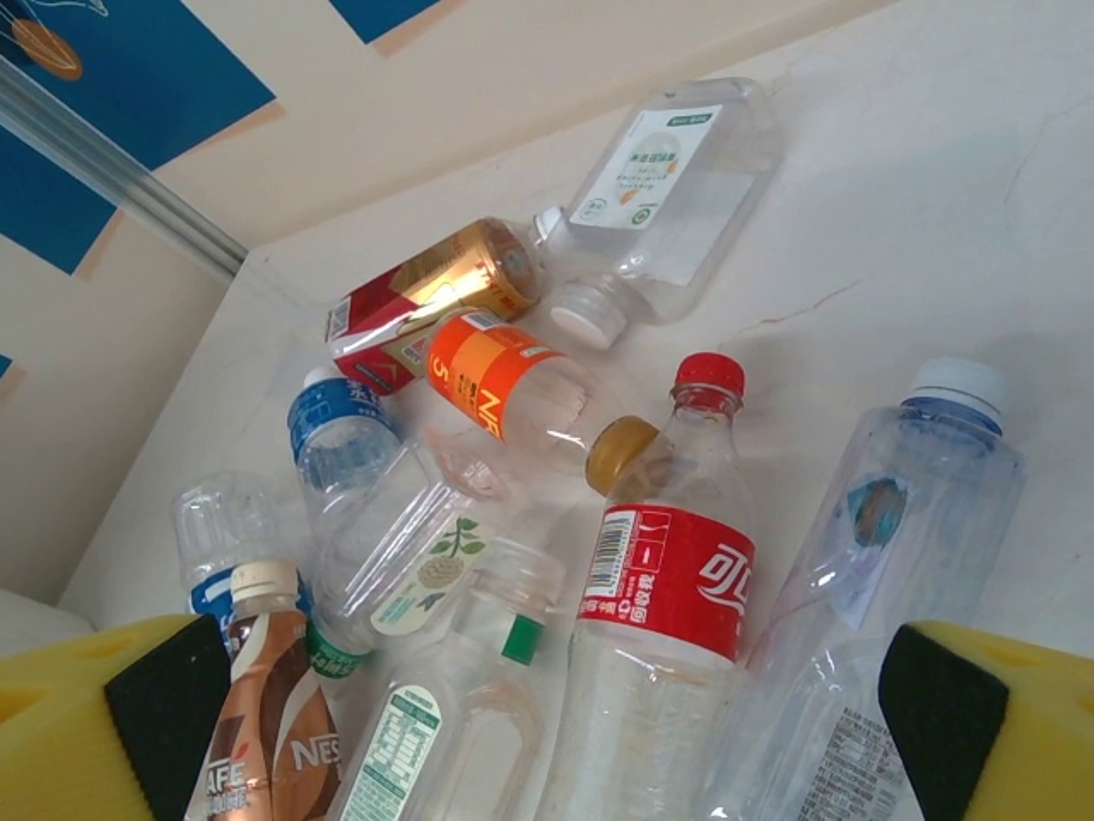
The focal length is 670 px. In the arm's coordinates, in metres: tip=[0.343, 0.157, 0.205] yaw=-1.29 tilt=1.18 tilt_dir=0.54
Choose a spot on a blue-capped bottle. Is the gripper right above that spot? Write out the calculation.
Blue-capped bottle: pixel (891, 512)
Spot straight below the gripper: (813, 780)
Error right in the picture ~ 0.041 m
Error up in the picture ~ 0.074 m
Picture right, in the arm's axes = (cos(yaw), sin(yaw)) = (cos(-1.29), sin(-1.29)) = (0.277, -0.961)
Picture up, in the arm's axes = (-sin(yaw), cos(yaw)) = (0.961, 0.277)
Move = error right * picture right + error up * picture up = 0.041 * (0.277, -0.961) + 0.074 * (0.961, 0.277) = (0.082, -0.019) m
New position = tip + move = (0.343, 0.157) + (0.082, -0.019) = (0.425, 0.138) m
Length of the move = sqrt(0.082**2 + (-0.019)**2) = 0.084 m
Lined up (within 0.02 m)? 0.084 >= 0.02, so no
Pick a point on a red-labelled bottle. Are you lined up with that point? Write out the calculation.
Red-labelled bottle: pixel (670, 582)
Spot straight below the gripper: (813, 780)
Error right in the picture ~ -0.034 m
Error up in the picture ~ 0.063 m
Picture right, in the arm's axes = (cos(yaw), sin(yaw)) = (cos(-1.29), sin(-1.29)) = (0.277, -0.961)
Picture up, in the arm's axes = (-sin(yaw), cos(yaw)) = (0.961, 0.277)
Move = error right * picture right + error up * picture up = -0.034 * (0.277, -0.961) + 0.063 * (0.961, 0.277) = (0.051, 0.050) m
New position = tip + move = (0.343, 0.157) + (0.051, 0.050) = (0.394, 0.207) m
Length of the move = sqrt(0.051**2 + 0.050**2) = 0.071 m
Lined up (within 0.02 m)? 0.071 >= 0.02, so no
